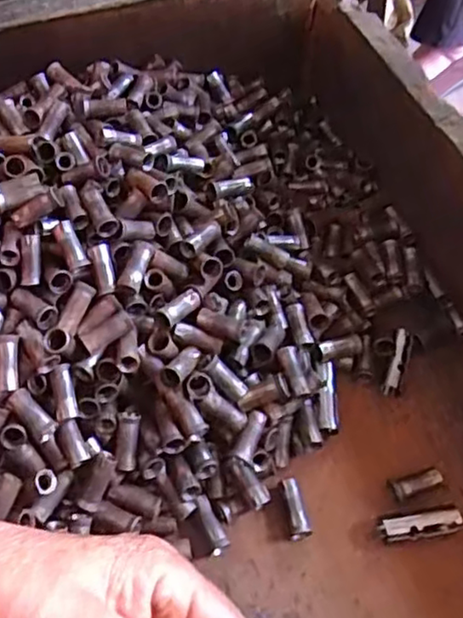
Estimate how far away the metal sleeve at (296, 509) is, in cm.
30.0
